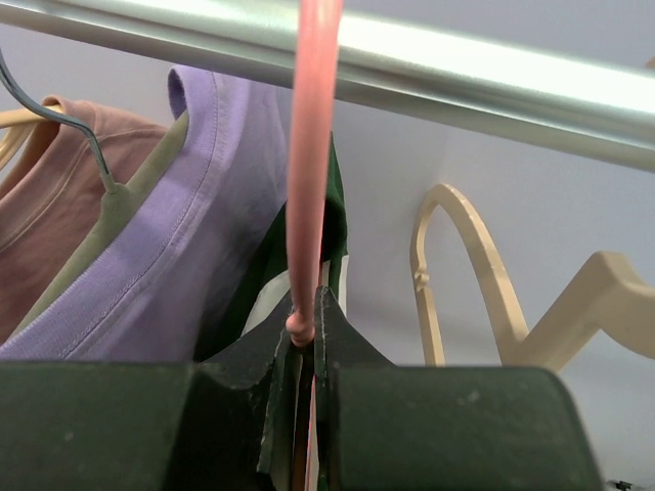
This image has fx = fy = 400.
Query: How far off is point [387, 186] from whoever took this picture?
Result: It's about 0.339 m away.
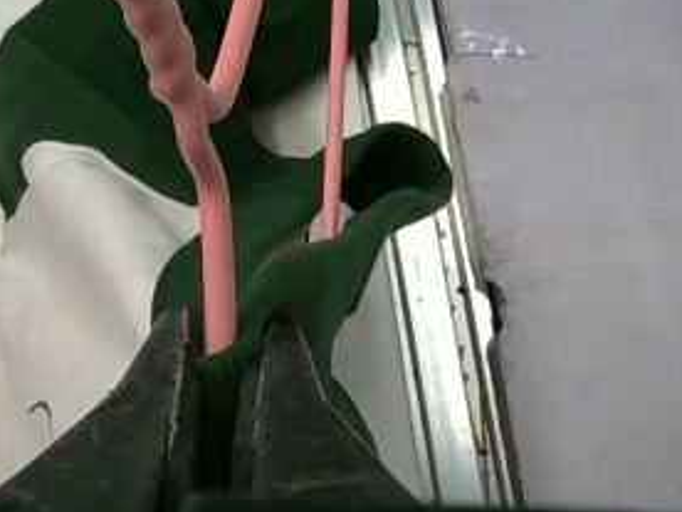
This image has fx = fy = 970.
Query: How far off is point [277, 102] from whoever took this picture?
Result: It's about 0.479 m away.
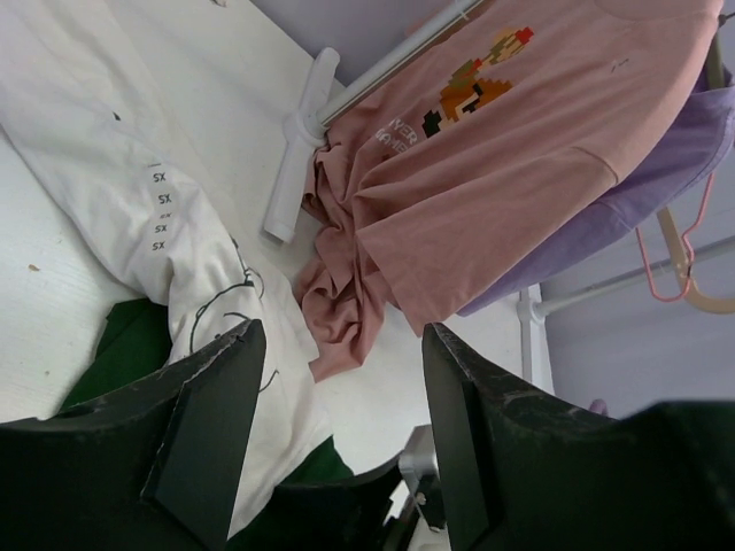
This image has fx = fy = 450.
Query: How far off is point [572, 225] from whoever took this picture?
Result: It's about 0.429 m away.
